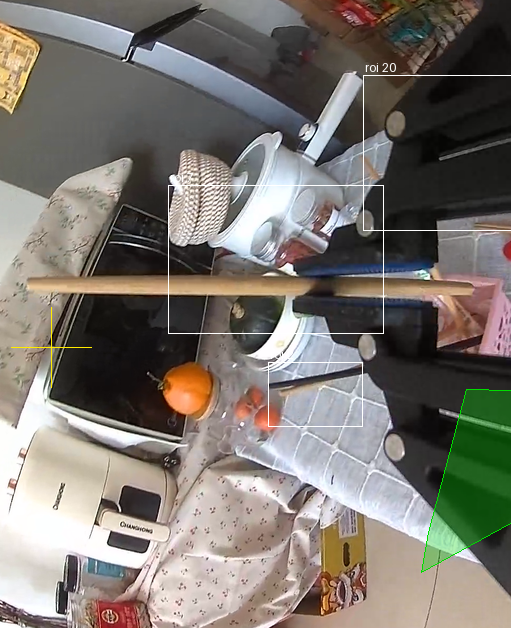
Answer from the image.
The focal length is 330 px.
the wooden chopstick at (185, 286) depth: 11.9 cm
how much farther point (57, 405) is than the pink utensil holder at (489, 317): 23.3 cm
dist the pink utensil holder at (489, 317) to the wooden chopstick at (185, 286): 21.2 cm
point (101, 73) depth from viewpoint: 51.0 cm
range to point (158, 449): 56.1 cm
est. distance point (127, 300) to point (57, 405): 23.5 cm
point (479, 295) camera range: 21.9 cm
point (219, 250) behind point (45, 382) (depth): 36.7 cm
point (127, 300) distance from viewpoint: 57.1 cm
